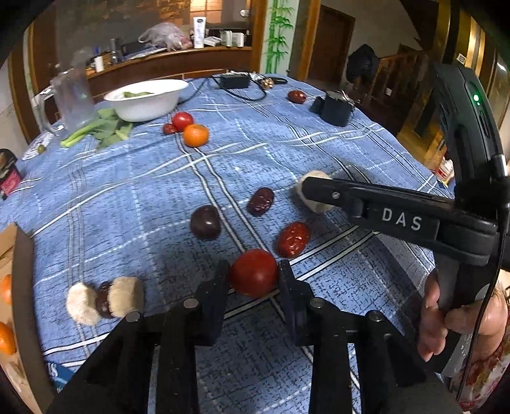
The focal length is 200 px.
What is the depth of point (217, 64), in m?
0.662
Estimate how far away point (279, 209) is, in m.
0.177
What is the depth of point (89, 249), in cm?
12.8
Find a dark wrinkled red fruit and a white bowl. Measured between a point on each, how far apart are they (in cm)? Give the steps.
Dark wrinkled red fruit: pixel (295, 238), depth ~ 14.0 cm
White bowl: pixel (142, 108), depth ~ 23.4 cm
Gap in the image plane ~ 27.0 cm
Depth gap = 23.4 - 14.0 = 9.4 cm
Total distance = sqrt(gap in the image plane**2 + depth gap**2) = sqrt(27.0**2 + 9.4**2) = 28.6 cm
